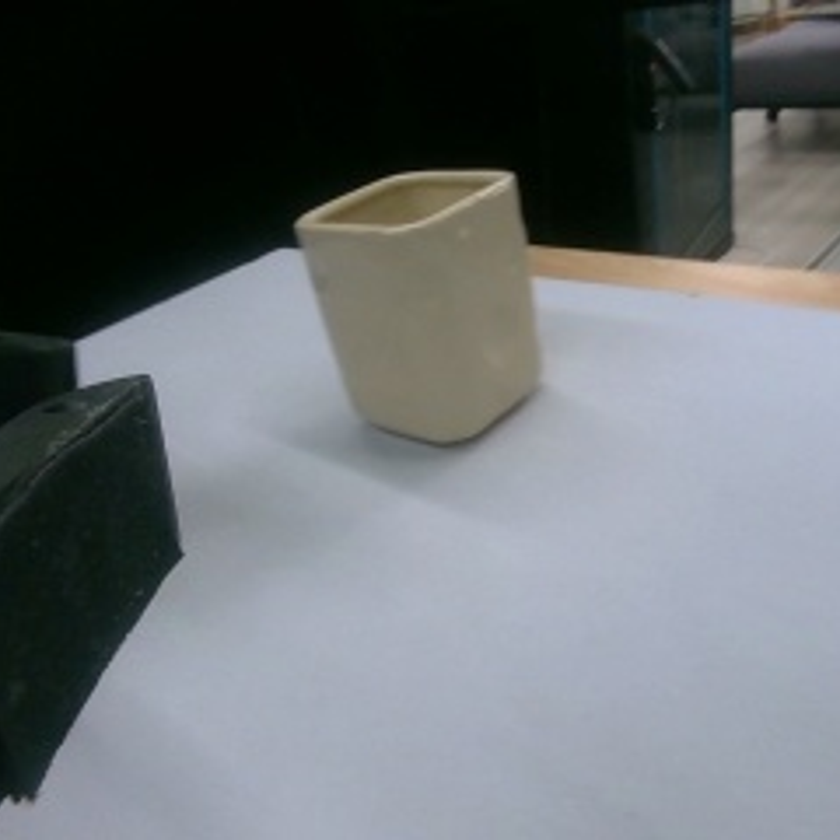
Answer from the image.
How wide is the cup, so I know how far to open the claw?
9.5 cm wide.
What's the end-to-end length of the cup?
Approximately 13.5 cm.
